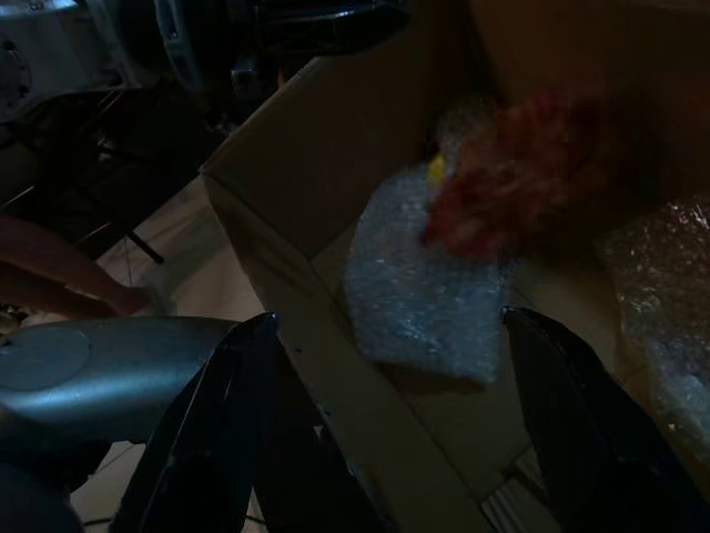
- Is the spot at (128, 49) or the spot at (66, 395) the nearer one?
- The spot at (128, 49), it seems.
- At what distance from the camera does the spot at (348, 269) appear? I need it in m. Roughly is fine.
- The depth is 0.34 meters.
- How far away from the viewer does the spot at (526, 396) sit? I need it in m. Roughly is fine.
- I'd say 0.10 meters.
- Checking: how far is the spot at (531, 146) from my camera right now? I need it in m. Roughly is fine.
- The camera is 0.29 meters from the spot at (531, 146).
- how far away is the spot at (190, 435) from the spot at (128, 49)
I need it in m. Roughly is fine.
- I'd say 0.18 meters.
- farther from camera: the spot at (190, 435) or the spot at (442, 136)?
- The spot at (442, 136) is the farther one.
- Compute the norm of the vector from the spot at (442, 136) to the spot at (531, 146). I need it in m. Roughly is fine.
- It's about 0.12 meters.
